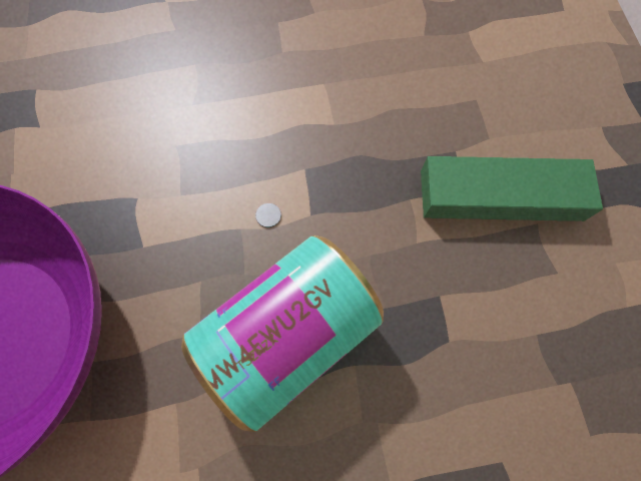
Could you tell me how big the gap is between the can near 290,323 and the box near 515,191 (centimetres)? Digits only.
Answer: 8
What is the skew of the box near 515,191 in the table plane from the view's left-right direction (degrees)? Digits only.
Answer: 1
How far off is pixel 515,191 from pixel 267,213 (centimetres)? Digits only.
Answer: 19
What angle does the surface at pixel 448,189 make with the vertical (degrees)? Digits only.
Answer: 90
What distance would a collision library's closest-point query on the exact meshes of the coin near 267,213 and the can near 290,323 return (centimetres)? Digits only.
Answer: 4
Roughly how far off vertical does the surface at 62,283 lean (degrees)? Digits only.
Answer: 61
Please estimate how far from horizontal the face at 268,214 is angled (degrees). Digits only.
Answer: 0
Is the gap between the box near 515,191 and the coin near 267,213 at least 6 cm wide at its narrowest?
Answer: Yes
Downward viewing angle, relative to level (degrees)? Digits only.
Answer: 72
